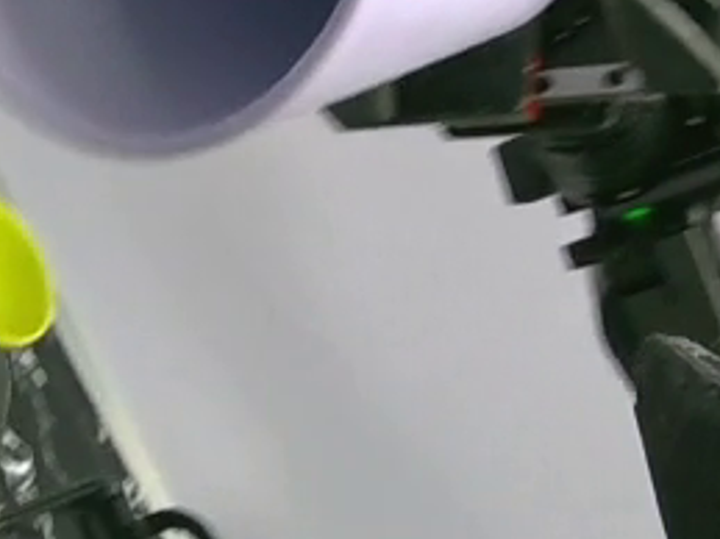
The range from the camera to the point at (718, 145) is 38.7 centimeters.
The range from the camera to the point at (221, 256) is 88.2 centimeters.
The range from the camera to the point at (607, 273) is 38.3 centimeters.
The range from the camera to the point at (107, 137) is 15.7 centimeters.
The range from the camera to the point at (56, 87) is 16.2 centimeters.
The range from the camera to the point at (410, 184) is 83.6 centimeters.
Along the camera's viewing axis, the point at (465, 334) is 84.6 centimeters out.
The vector from the point at (56, 87) to the point at (221, 256) has a length of 72.3 centimeters.
